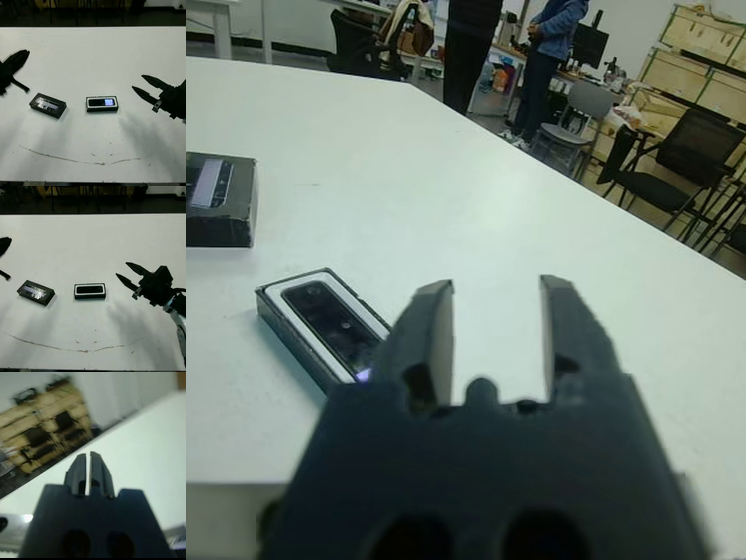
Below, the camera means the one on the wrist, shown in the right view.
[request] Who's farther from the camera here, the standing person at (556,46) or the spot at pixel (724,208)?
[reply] The farther one is the standing person at (556,46).
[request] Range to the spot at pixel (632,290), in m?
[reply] Depth: 0.394 metres.
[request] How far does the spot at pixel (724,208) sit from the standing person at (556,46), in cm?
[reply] roughly 163.1 centimetres
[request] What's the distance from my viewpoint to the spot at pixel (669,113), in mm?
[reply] Somewhere near 2647 millimetres.
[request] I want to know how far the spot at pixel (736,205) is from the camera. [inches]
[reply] It's about 83.5 inches away.
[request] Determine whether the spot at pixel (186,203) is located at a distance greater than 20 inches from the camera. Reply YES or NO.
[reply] NO.
